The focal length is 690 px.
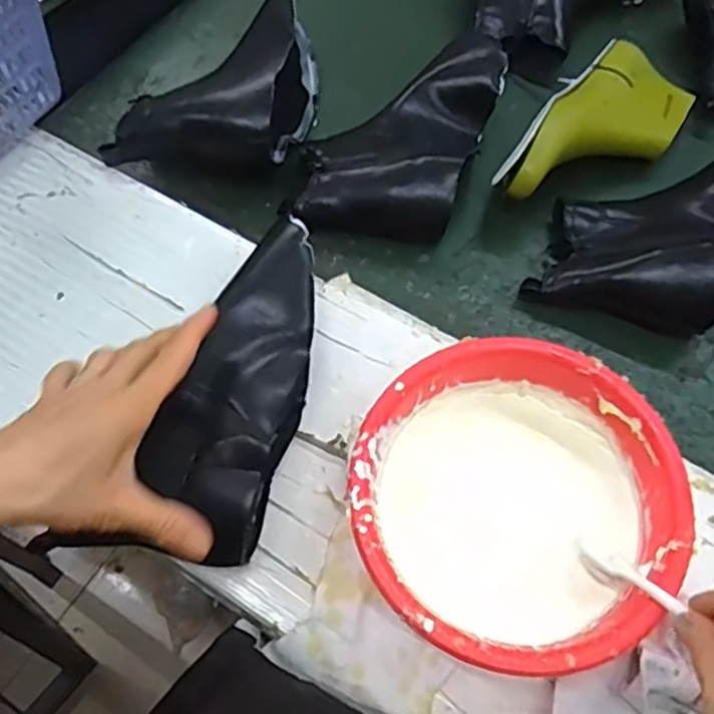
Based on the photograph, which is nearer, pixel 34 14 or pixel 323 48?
pixel 34 14

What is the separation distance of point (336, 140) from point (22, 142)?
277 mm

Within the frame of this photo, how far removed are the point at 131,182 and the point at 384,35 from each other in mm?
350

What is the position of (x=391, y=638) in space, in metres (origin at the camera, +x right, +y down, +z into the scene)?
(0.022, 0.175, 0.430)

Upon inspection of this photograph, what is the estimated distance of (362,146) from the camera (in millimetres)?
627

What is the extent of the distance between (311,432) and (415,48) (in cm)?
48.7

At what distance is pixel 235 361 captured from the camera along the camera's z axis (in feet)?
1.52

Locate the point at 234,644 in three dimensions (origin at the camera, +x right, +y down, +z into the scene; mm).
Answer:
(-93, 217, 522)

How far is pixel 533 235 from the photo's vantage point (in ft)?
2.03

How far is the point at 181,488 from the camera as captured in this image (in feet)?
1.42

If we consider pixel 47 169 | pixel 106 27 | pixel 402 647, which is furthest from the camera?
pixel 106 27

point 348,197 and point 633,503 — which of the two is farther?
point 348,197

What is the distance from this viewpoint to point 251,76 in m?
0.60

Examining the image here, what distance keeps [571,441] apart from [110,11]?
1070mm

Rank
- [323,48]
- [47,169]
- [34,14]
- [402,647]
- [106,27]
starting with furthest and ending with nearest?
[106,27], [323,48], [47,169], [34,14], [402,647]

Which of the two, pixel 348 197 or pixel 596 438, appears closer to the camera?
pixel 596 438

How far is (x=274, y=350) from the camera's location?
46.9cm

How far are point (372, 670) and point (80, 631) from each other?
0.91 meters

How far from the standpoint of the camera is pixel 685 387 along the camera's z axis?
21.42 inches

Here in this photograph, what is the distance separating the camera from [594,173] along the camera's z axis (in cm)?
64.9

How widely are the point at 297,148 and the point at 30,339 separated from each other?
283mm

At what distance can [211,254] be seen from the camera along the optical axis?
555 millimetres

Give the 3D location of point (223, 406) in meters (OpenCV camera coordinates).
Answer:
(-0.087, 0.032, 0.450)
